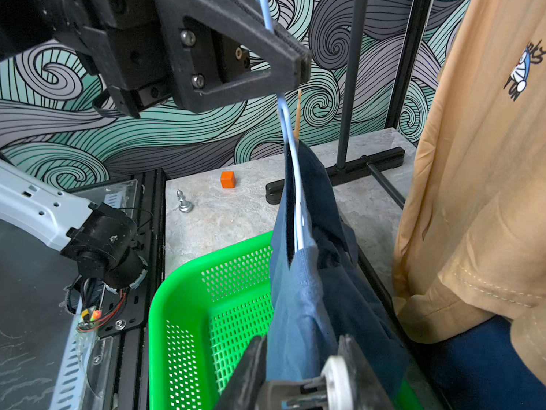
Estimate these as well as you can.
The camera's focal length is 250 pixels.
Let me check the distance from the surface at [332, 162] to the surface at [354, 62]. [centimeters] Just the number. 25.5
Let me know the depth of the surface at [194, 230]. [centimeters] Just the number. 56.2
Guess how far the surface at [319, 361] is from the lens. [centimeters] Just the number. 10.8
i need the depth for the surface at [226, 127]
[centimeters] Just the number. 67.0
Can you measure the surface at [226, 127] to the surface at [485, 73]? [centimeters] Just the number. 55.4
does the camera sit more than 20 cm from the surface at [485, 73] Yes.
